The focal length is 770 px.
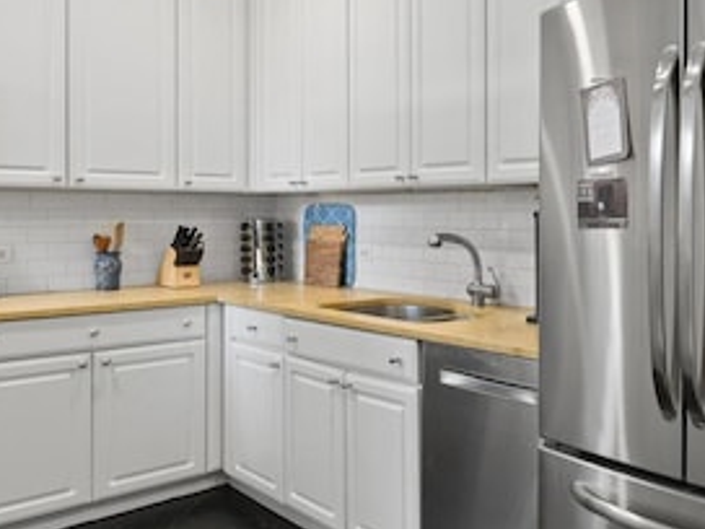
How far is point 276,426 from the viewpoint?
3274 millimetres

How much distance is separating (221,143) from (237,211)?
512 mm

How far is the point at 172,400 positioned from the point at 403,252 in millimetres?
1167

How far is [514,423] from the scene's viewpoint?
213 centimetres

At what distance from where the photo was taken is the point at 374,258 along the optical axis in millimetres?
3841

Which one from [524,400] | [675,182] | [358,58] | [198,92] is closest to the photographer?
[675,182]

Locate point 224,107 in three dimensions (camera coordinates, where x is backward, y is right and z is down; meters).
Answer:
(-4.05, -0.60, -0.79)

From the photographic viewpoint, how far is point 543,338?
1.77 meters

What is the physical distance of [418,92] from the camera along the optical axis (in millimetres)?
3027

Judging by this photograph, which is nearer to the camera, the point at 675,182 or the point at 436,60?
the point at 675,182

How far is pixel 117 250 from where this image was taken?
13.1ft

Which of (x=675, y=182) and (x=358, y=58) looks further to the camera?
(x=358, y=58)

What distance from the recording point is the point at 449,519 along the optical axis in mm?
2391

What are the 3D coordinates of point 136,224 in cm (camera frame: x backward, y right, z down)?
(-414, -101, -21)

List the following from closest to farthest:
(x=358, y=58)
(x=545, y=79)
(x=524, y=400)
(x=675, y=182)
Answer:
(x=675, y=182) < (x=545, y=79) < (x=524, y=400) < (x=358, y=58)

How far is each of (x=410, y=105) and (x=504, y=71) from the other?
54cm

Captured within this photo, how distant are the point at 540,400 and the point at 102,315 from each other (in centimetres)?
214

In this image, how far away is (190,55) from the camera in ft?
12.9

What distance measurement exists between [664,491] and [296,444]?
1.89 meters

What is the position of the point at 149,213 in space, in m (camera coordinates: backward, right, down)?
(-4.18, -0.96, -0.27)

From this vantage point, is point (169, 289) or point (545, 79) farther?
point (169, 289)

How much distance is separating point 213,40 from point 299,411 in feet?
6.36

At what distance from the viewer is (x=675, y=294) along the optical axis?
1371mm
